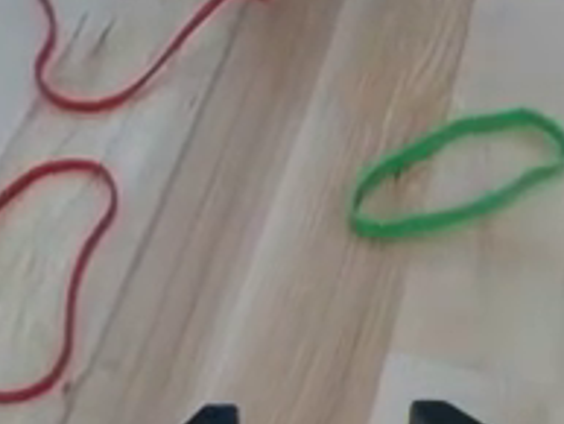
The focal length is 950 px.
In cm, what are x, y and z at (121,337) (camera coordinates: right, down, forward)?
(-4.4, 3.5, 25.8)

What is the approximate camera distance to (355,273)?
0.272 m

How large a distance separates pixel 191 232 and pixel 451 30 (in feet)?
0.398

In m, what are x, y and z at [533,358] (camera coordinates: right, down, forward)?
(0.067, 0.040, 0.255)

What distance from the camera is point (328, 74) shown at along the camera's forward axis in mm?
320

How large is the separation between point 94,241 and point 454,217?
107 millimetres

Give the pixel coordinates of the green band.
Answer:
(460, 171)

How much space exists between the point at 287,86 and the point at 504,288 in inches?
3.91

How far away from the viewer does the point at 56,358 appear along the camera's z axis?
25.4 centimetres

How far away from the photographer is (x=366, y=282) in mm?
270

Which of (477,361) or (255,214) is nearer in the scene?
(477,361)

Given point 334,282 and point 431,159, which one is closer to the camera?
point 334,282

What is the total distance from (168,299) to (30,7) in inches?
5.33

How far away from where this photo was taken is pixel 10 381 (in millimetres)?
249

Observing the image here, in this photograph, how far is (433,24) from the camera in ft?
1.098

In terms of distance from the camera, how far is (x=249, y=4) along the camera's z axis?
34.1cm

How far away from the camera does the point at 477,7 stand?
1.118 feet

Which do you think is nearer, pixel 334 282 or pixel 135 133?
pixel 334 282
